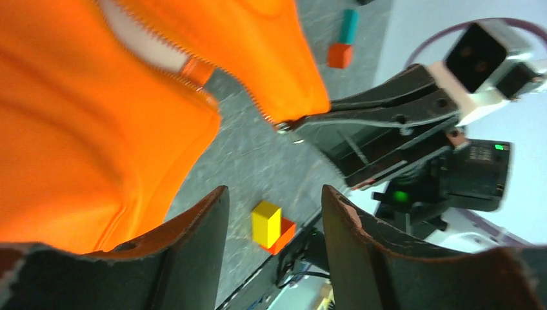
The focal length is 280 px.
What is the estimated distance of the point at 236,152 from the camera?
0.265 meters

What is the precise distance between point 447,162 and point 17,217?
31.9 centimetres

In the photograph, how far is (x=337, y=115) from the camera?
0.186 metres

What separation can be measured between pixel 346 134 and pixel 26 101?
176 mm

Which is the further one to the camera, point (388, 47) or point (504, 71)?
point (388, 47)

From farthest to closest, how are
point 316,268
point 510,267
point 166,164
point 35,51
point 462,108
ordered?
point 316,268 → point 462,108 → point 166,164 → point 35,51 → point 510,267

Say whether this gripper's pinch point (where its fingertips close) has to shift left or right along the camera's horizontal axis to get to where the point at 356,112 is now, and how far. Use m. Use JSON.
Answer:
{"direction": "right", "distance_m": 0.056}

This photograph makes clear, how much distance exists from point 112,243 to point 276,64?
141 millimetres

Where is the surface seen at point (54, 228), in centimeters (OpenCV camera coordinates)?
(-10.6, 3.4, 13.1)

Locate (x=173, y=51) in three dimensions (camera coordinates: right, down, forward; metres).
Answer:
(-0.062, -0.062, 0.164)

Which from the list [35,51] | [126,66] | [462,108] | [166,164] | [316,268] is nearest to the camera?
[35,51]

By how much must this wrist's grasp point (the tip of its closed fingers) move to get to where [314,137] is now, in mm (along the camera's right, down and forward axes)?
(27, -31, 44)

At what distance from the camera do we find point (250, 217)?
330 millimetres

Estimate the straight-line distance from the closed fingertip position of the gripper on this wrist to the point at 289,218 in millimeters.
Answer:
306

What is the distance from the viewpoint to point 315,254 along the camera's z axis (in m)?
0.514

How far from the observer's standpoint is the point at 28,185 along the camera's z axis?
0.116 meters

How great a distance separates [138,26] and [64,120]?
5.8cm

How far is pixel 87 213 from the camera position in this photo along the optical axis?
13.8 cm

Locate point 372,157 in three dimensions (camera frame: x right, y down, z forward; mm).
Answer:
(75, 2, 222)

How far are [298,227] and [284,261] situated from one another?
0.213ft

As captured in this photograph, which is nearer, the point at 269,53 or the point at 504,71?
the point at 269,53

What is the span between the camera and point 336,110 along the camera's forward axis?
0.630ft

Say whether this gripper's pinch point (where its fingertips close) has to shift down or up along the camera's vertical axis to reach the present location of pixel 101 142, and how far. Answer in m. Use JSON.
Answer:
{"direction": "up", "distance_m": 0.025}

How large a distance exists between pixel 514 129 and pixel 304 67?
614 millimetres

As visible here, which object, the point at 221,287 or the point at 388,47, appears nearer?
the point at 221,287

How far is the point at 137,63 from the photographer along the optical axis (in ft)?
0.476

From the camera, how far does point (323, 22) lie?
1.100 ft
